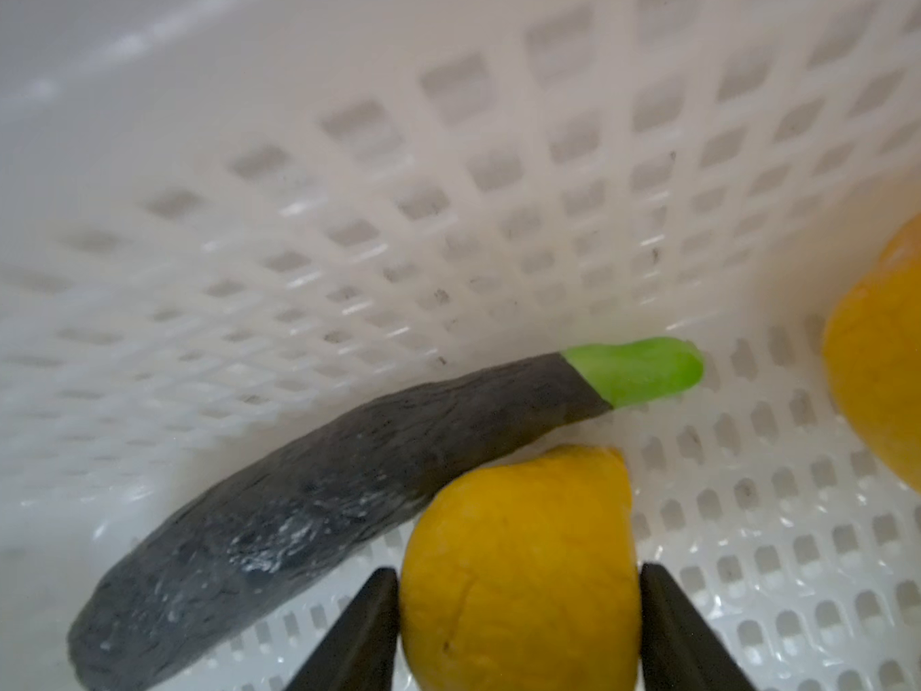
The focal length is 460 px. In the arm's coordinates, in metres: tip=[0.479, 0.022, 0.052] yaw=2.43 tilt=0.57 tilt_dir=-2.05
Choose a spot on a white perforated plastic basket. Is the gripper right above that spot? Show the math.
White perforated plastic basket: pixel (246, 181)
Going straight down, the gripper lands at: (514, 592)
Gap right in the image ~ -0.022 m
Gap up in the image ~ 0.062 m
Image right, in the arm's axes = (cos(yaw), sin(yaw)) = (cos(2.43), sin(2.43)) = (-0.757, 0.653)
Image up, in the arm's axes = (-sin(yaw), cos(yaw)) = (-0.653, -0.757)
Move = gap right * image right + gap up * image up = -0.022 * (-0.757, 0.653) + 0.062 * (-0.653, -0.757) = (-0.024, -0.061) m
Target = tip + move = (0.479, 0.022) + (-0.024, -0.061) = (0.455, -0.039) m
Length of the move = sqrt((-0.024)**2 + (-0.061)**2) = 0.066 m
Lined up (within 0.02 m)? 0.066 >= 0.02, so no
